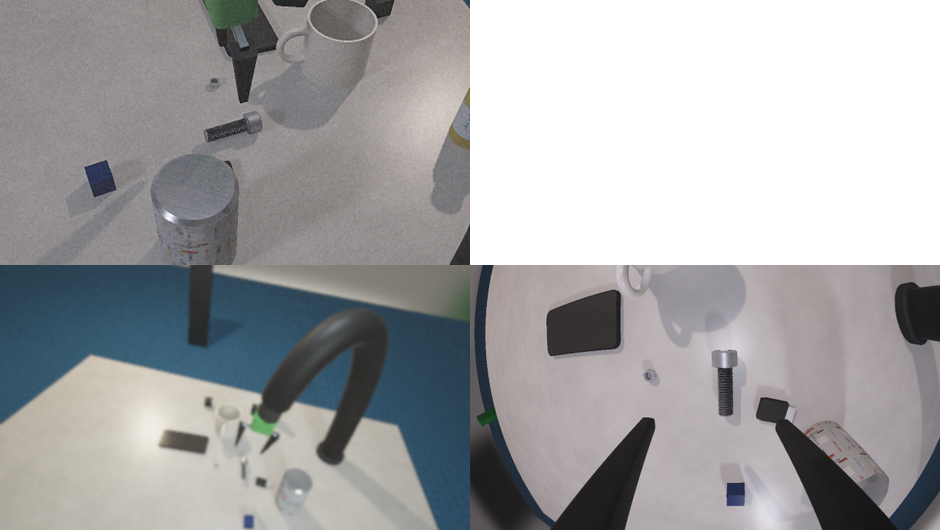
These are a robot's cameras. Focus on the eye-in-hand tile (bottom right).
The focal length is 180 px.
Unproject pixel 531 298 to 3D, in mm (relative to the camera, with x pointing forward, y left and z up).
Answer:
(185, 318, 181)

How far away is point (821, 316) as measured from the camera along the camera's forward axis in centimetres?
15.2

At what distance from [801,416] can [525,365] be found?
474 millimetres

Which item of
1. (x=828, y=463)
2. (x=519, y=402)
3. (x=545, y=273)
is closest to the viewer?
(x=828, y=463)

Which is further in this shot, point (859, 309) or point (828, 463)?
point (859, 309)

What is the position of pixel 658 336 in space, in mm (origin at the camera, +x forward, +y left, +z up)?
(184, 50, 65)

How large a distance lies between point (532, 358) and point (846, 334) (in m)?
0.481

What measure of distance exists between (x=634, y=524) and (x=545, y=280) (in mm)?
515

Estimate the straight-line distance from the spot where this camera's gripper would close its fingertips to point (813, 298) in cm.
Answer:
16.9

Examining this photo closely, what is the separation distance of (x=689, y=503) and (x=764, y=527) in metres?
0.149

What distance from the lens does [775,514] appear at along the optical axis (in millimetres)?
247

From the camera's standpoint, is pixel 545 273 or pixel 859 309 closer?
pixel 859 309

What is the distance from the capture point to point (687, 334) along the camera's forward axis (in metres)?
0.180

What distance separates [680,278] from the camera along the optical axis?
161 millimetres

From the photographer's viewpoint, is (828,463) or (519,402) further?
(519,402)

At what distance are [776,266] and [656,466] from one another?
29.1 cm

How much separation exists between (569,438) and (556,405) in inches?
2.47

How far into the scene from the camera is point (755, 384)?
18.6 cm

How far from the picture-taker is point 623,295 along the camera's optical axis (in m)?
0.173

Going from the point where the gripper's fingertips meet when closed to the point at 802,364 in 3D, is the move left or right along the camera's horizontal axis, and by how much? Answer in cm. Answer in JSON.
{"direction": "right", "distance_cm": 9.7}

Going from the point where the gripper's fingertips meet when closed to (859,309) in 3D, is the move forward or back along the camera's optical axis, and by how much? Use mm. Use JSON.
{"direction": "forward", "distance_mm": 43}

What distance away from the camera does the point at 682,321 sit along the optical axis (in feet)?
0.577

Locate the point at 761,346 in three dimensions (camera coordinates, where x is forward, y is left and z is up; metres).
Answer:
(0.173, -0.057, 0.052)

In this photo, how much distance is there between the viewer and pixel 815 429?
0.177 meters

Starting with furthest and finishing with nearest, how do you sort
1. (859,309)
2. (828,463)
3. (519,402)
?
(519,402), (859,309), (828,463)

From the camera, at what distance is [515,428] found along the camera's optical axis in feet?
0.998

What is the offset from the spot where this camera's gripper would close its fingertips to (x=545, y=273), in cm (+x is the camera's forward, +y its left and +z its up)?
(7.4, 27.8, 22.3)
